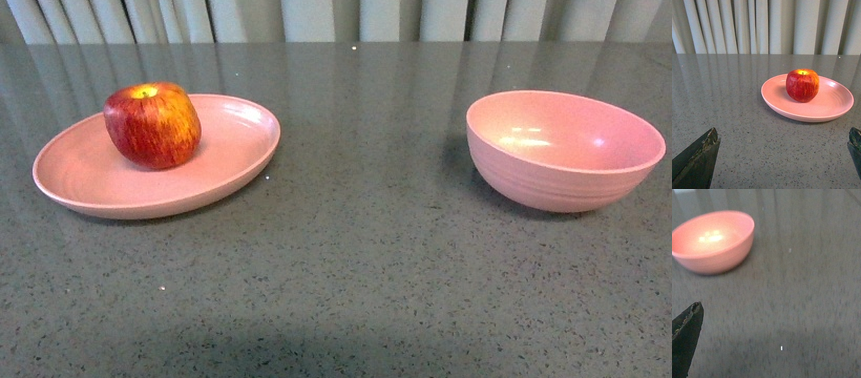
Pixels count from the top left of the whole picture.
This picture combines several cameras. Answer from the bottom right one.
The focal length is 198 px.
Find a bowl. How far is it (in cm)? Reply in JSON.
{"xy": [710, 241], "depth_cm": 36.7}
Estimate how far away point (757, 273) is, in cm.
29.6
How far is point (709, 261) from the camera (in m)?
0.258
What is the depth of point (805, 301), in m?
0.243
